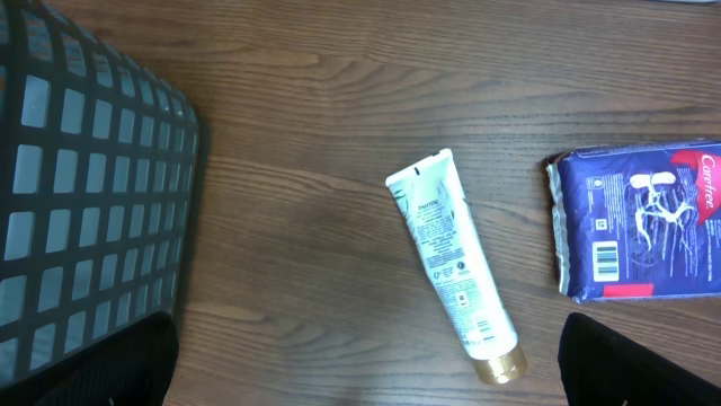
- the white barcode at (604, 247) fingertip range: 28.5 cm
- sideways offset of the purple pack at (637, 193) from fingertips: 22.1 cm right
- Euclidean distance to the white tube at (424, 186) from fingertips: 26.4 cm
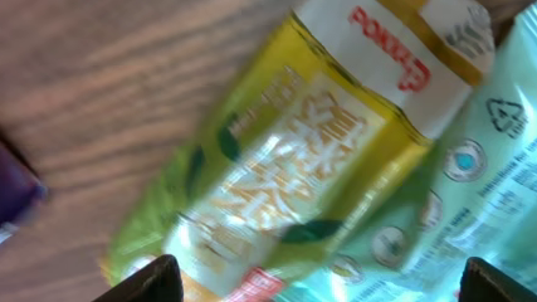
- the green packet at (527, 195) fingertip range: 6.5 cm
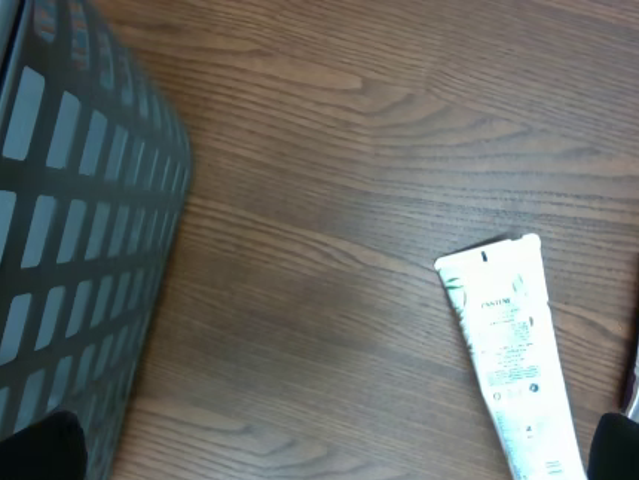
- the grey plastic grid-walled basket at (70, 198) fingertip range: 14.4 cm
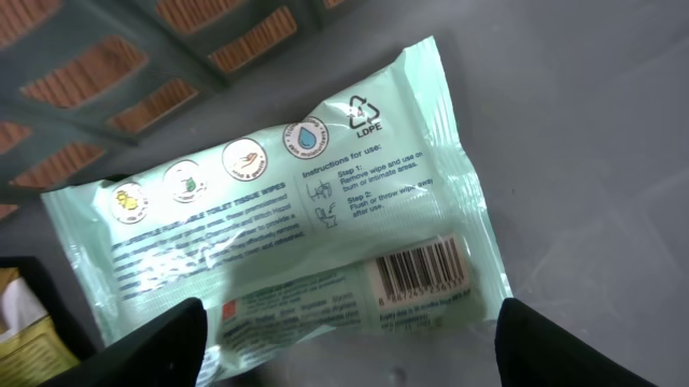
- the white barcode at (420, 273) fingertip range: 2.6 cm
